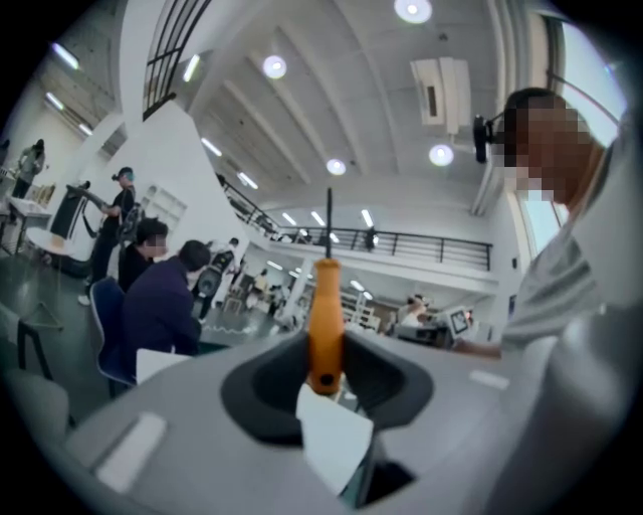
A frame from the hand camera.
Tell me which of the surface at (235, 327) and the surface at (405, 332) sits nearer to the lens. The surface at (405, 332)
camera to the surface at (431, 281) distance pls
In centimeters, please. 286 cm
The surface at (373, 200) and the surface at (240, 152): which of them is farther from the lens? The surface at (240, 152)
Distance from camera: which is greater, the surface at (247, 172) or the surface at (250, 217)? The surface at (247, 172)
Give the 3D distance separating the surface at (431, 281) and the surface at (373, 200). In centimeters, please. 329 cm
